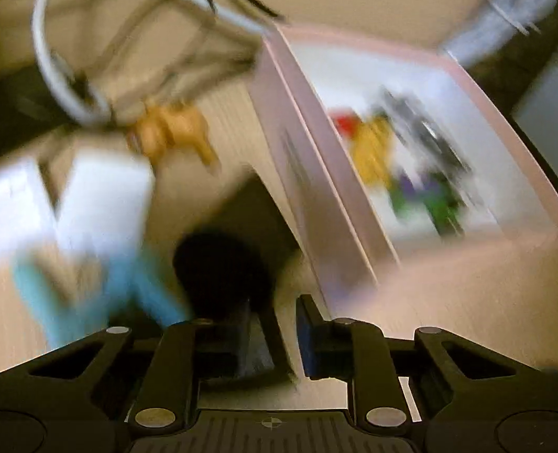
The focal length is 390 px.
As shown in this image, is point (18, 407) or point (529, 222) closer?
point (18, 407)

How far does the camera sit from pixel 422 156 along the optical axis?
313 mm

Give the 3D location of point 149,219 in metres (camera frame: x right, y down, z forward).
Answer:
(-0.075, -0.004, 0.217)

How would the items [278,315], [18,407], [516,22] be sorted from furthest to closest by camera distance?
[516,22], [278,315], [18,407]

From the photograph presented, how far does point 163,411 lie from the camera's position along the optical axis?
63mm

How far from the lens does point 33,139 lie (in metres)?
0.209

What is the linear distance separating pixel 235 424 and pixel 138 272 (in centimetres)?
12.4

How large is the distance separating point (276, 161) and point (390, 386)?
0.707 feet

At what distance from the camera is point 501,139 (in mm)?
303

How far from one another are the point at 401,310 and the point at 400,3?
275 mm

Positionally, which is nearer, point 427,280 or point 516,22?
point 427,280

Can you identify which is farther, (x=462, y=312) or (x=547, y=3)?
(x=547, y=3)

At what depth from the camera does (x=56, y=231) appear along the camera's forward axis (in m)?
0.177

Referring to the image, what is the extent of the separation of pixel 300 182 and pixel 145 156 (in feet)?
0.311

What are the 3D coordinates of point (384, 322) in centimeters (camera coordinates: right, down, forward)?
(6.3, 5.7, 22.4)

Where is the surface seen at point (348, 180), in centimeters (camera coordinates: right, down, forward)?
(3.5, -2.3, 19.6)

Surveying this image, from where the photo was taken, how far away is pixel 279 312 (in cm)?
20.8

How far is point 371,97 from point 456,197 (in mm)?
124

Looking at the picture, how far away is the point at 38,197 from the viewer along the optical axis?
0.607ft

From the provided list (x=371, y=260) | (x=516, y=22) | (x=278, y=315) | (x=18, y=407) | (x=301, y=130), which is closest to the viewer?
(x=18, y=407)

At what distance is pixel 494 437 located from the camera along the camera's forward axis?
53mm

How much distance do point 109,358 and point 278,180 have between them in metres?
0.201

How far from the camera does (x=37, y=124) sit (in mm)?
202
